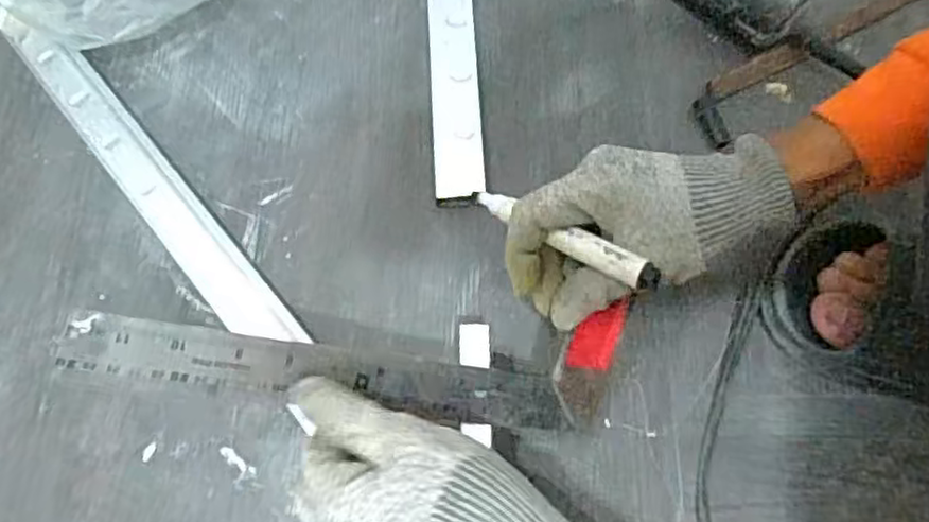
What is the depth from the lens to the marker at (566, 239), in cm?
42.6
